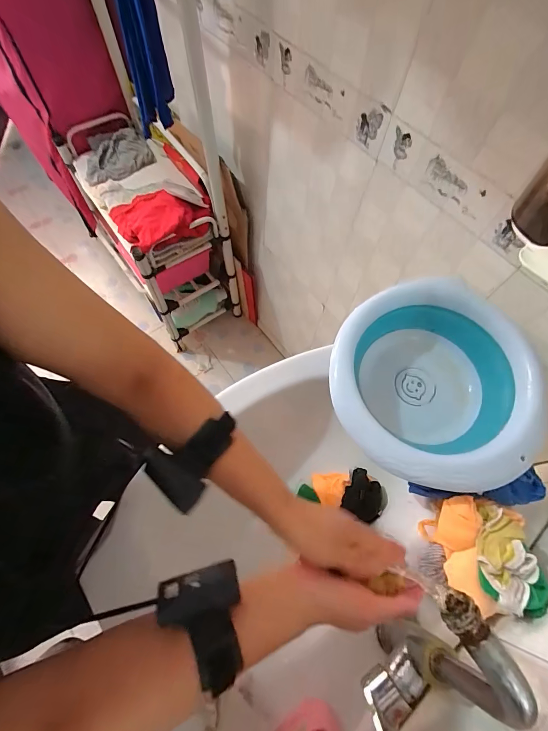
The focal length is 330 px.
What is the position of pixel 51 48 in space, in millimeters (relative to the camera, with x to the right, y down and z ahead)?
(-621, -886, 924)

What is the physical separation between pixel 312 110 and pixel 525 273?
480mm

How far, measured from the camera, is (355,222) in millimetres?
728

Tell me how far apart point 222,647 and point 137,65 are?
3.243ft

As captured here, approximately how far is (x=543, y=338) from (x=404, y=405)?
9.23 inches

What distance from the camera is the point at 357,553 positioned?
13.31 inches

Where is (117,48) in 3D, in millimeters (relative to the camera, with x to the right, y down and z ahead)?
(-460, -931, 973)

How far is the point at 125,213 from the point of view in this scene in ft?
3.287

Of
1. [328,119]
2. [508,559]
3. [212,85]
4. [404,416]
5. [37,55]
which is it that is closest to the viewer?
[508,559]

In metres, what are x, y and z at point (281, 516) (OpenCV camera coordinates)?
(0.007, 0.154, 0.337)

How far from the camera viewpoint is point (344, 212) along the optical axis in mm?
733

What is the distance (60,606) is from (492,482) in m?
0.549

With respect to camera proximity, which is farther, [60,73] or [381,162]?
[60,73]

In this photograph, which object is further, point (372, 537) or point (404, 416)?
point (404, 416)

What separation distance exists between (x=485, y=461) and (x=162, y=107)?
0.923 metres

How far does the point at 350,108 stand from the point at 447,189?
0.223m

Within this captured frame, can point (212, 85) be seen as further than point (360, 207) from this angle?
Yes

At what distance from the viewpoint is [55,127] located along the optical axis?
1.049 meters

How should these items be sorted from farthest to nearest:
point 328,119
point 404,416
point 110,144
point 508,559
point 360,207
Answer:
point 110,144
point 360,207
point 328,119
point 404,416
point 508,559

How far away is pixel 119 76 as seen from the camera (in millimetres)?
1032

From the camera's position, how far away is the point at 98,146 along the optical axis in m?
1.088

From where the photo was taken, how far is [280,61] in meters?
0.614

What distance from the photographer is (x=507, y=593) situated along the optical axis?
1.229 ft
